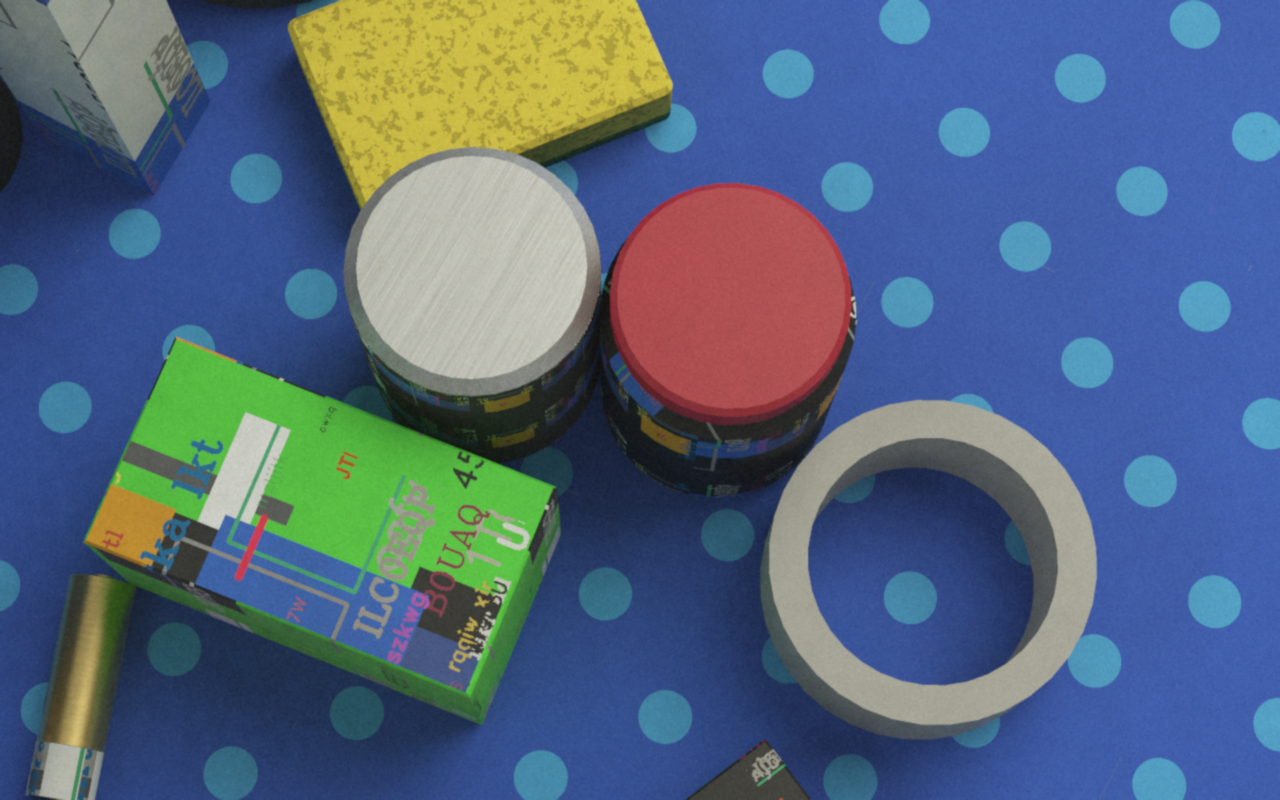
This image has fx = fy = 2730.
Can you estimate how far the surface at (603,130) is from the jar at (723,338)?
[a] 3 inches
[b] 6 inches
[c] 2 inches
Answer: b
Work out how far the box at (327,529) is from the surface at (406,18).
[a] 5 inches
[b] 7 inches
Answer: b
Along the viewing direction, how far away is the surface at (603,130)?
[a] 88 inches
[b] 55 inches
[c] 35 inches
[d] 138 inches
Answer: c
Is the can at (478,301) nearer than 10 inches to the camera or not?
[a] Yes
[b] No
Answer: b
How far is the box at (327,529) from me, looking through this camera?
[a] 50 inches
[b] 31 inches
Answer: b
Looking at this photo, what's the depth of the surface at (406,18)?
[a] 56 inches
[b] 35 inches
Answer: b
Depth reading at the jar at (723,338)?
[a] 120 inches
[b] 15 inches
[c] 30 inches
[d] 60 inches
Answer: c
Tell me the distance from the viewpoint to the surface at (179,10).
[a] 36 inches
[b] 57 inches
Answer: a
